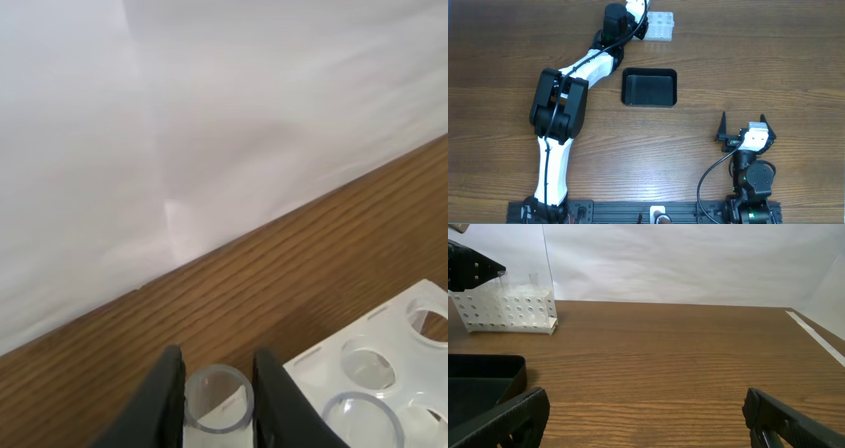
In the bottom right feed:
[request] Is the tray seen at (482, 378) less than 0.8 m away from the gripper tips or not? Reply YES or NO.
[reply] YES
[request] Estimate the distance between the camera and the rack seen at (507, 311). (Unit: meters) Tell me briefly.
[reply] About 0.425 m from the camera.
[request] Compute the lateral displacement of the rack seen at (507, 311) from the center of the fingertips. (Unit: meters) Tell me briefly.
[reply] Close to 0.298 m to the left.
